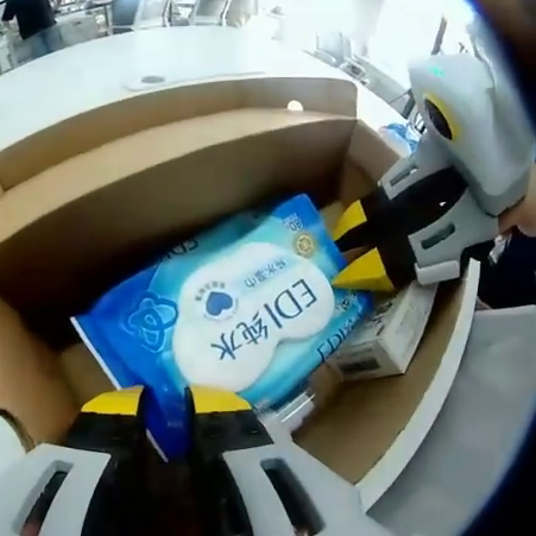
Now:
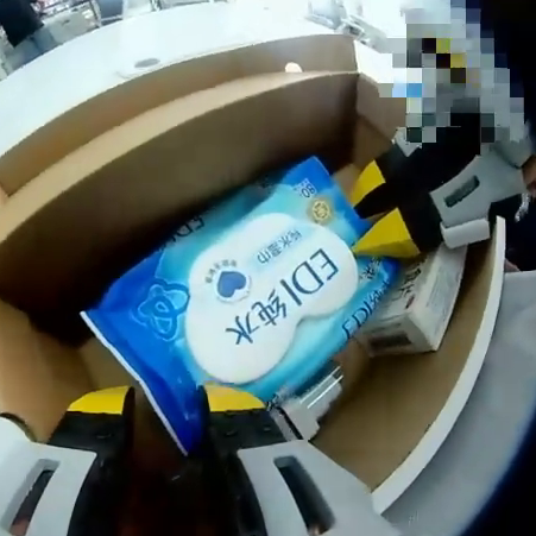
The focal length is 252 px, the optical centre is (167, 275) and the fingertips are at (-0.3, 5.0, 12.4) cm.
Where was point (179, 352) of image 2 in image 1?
[165, 364]
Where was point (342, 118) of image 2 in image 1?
[334, 158]
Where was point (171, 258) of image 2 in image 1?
[165, 274]
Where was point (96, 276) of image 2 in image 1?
[88, 283]
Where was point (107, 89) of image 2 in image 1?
[112, 102]
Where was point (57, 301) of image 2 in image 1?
[46, 303]
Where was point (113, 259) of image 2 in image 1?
[107, 268]
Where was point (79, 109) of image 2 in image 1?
[82, 117]
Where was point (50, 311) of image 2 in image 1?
[40, 313]
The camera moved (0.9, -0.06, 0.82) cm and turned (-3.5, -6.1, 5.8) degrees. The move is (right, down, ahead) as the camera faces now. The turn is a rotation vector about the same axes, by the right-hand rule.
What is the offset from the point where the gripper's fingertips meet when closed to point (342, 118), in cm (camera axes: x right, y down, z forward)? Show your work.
Match in image 1: (334, 158)
Lens distortion: too large to triangulate
Depth ≈ 13.4 cm
Right of the camera ≈ 14.1 cm
Down from the camera ≈ -12.6 cm
Offset = (right, down, depth) - fingertips = (14.1, -12.6, 13.4) - (-0.3, 5.0, 12.4) = (14.4, -17.6, 1.0) cm
Between the fingers? no
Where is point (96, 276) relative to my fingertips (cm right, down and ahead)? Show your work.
Match in image 1: (88, 283)
Lens distortion: small
Without the rotation = (88, 283) rotated by (3.5, 6.1, -5.8) degrees = (117, 274)
Parallax in x = 117 - 96 = 21 px
Pixels from centre = 117 - 167 = -50 px
Depth = (focal length × move right - pixels from centre × move ahead) / parallax = (252 × 0.9 - (-50) × 0.82) / 21 = (226.8 - (-41)) / 21 = 267.8 / 21 = 12.8 cm
Right of the camera = (x - centre x) × depth / focal length = (96 - 167) × 12.8 / 252 = -3.6 cm
Down from the camera = (y - centre y) × depth / focal length = (276 - 275) × 12.8 / 252 = 0.1 cm
Offset = (right, down, depth) - fingertips = (-3.6, 0.1, 12.8) - (-0.3, 5.0, 12.4) = (-3.3, -4.9, 0.4) cm
Between the fingers? no
